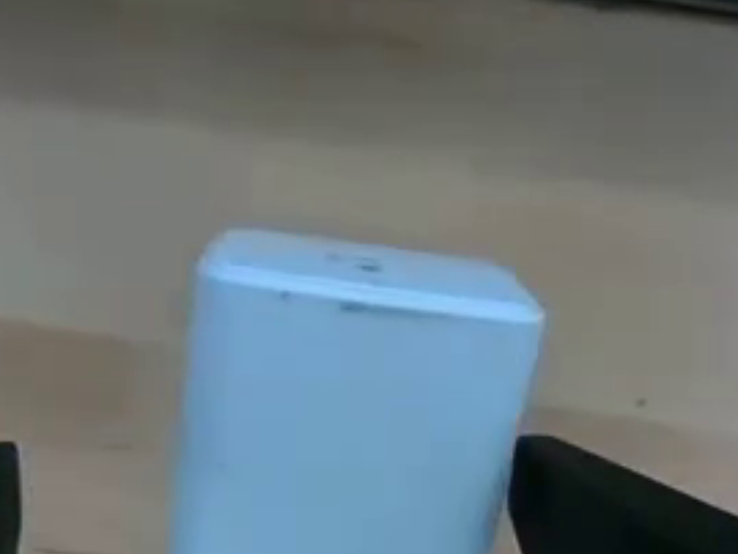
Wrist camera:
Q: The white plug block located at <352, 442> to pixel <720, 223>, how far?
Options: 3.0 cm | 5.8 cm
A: 5.8 cm
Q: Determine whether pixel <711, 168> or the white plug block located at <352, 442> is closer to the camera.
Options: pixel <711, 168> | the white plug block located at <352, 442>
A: the white plug block located at <352, 442>
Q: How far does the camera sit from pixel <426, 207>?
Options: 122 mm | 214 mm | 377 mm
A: 122 mm
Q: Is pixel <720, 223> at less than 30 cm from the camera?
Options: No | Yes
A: Yes
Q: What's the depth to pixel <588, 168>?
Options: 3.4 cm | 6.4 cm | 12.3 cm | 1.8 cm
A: 12.3 cm
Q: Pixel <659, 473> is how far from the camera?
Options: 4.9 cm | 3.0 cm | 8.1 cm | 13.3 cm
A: 13.3 cm
